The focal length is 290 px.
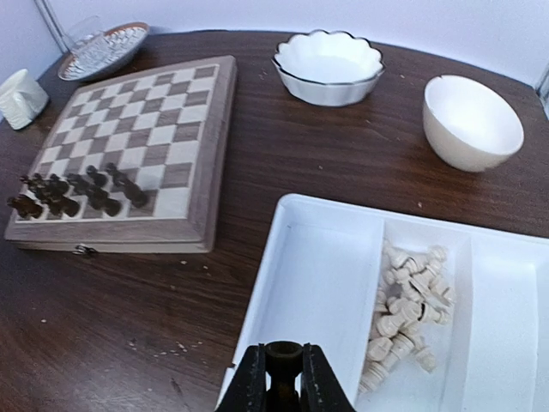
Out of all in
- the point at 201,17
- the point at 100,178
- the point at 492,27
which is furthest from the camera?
the point at 201,17

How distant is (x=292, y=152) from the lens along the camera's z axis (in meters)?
0.306

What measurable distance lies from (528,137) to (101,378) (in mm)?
584

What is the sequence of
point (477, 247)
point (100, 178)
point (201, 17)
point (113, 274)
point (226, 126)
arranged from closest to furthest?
point (477, 247), point (113, 274), point (100, 178), point (226, 126), point (201, 17)

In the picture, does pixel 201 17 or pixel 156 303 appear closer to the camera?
pixel 156 303

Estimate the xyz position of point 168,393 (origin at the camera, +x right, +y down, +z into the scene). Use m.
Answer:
(-0.090, 0.154, 0.190)

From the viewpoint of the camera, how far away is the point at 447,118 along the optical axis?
29.1 centimetres

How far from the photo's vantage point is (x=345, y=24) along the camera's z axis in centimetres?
44.3

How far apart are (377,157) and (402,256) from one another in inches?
4.72

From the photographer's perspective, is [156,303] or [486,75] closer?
[156,303]

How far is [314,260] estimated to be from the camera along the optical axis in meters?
0.240

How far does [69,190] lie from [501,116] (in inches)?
19.50

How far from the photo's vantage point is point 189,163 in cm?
27.7

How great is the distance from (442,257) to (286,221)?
13.5 cm

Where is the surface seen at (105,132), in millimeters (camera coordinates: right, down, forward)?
(-220, -91, 319)

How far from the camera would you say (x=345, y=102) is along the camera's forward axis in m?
0.329

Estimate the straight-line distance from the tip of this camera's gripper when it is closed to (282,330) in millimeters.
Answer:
127

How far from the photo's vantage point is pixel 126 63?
45.5 centimetres

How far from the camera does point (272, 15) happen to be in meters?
0.467

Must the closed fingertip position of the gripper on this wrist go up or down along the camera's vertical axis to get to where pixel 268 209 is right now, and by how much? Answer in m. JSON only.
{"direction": "up", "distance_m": 0.049}

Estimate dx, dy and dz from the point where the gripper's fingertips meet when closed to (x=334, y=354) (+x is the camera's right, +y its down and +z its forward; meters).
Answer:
(0.040, 0.059, 0.107)

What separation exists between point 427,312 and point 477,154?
0.480 ft

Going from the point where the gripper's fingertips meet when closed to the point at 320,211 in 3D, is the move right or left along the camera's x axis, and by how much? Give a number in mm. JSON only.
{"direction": "right", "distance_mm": 32}

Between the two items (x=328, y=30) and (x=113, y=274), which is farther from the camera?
(x=328, y=30)

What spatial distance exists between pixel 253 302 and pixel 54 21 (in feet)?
2.979

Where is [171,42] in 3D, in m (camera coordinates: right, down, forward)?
(-0.211, -0.316, 0.484)

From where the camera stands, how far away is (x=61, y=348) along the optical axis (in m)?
0.208
